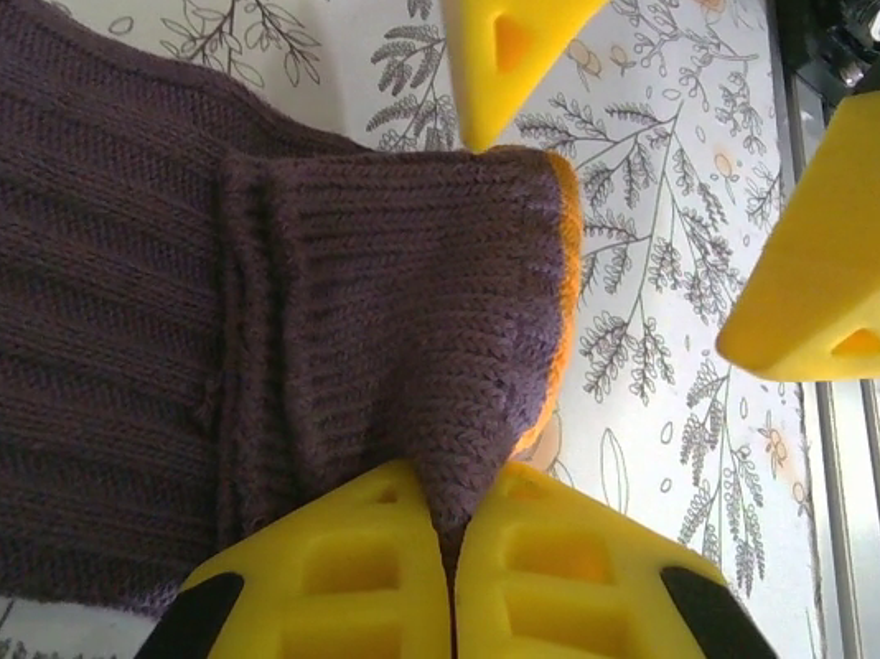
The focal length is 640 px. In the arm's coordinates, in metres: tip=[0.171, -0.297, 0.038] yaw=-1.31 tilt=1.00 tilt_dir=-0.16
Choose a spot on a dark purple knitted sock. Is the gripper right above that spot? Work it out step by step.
Dark purple knitted sock: pixel (71, 299)
Where the gripper would land: (372, 510)
Gap right in the picture ≈ -0.054 m
Gap up in the picture ≈ 0.026 m
Picture right, in the arm's axes = (cos(yaw), sin(yaw)) = (cos(-1.31), sin(-1.31)) = (0.258, -0.966)
Picture up, in the arm's axes = (-sin(yaw), cos(yaw)) = (0.966, 0.258)
Move = gap right × picture right + gap up × picture up = -0.054 × (0.258, -0.966) + 0.026 × (0.966, 0.258) = (0.011, 0.059) m
Goal = tip + move = (0.171, -0.297) + (0.011, 0.059) = (0.182, -0.238) m
Distance to move = √(0.011² + 0.059²) = 0.060 m
Lined up (within 0.02 m)? 0.060 ≥ 0.02, so no
